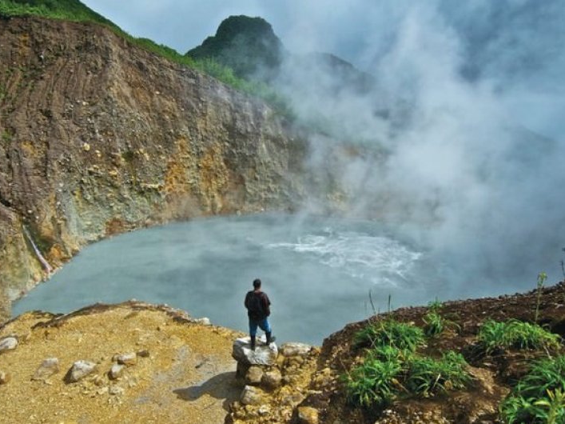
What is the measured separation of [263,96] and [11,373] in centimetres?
3648

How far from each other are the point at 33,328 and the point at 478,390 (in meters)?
10.4

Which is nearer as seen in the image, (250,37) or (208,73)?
(208,73)

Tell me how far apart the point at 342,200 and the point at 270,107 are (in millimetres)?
10787

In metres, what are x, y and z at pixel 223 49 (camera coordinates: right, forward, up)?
(-9.86, 68.85, 27.00)

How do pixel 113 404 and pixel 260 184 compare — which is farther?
pixel 260 184

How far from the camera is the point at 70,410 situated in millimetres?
7291

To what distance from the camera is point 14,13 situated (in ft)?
91.2

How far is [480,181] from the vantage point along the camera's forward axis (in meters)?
41.0

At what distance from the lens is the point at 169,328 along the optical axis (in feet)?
34.9

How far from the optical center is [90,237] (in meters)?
22.9

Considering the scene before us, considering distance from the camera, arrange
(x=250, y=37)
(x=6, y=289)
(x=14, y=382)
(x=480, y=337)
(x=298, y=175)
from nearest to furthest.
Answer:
(x=480, y=337)
(x=14, y=382)
(x=6, y=289)
(x=298, y=175)
(x=250, y=37)

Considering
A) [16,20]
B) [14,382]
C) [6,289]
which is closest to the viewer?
[14,382]

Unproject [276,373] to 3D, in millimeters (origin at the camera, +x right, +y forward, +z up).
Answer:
(-122, 7510, -2890)

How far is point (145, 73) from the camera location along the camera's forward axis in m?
31.0

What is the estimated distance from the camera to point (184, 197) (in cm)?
2992

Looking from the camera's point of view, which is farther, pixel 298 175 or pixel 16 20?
pixel 298 175

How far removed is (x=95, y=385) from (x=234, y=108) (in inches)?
1176

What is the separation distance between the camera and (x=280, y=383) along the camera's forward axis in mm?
7319

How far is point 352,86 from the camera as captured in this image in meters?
53.3

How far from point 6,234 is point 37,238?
7.30 ft

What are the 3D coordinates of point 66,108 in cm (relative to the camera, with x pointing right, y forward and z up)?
(-1324, 2491, 636)

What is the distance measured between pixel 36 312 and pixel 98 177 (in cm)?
1386
